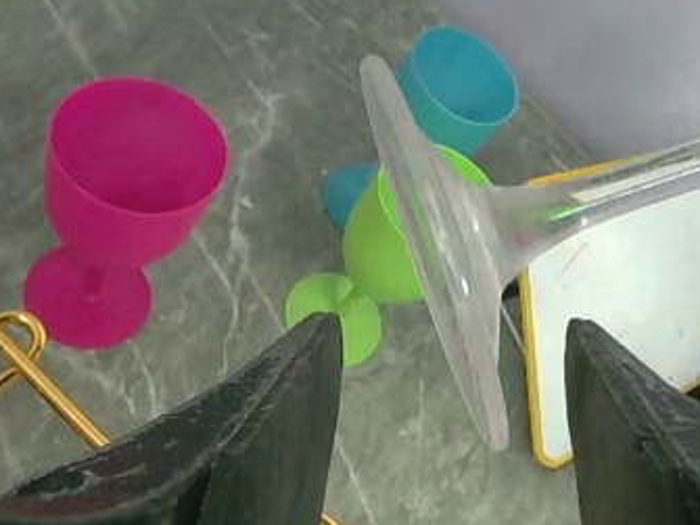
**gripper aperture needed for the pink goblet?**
I'd estimate 6.9cm.

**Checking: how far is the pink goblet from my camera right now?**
I'd say 44.7cm.

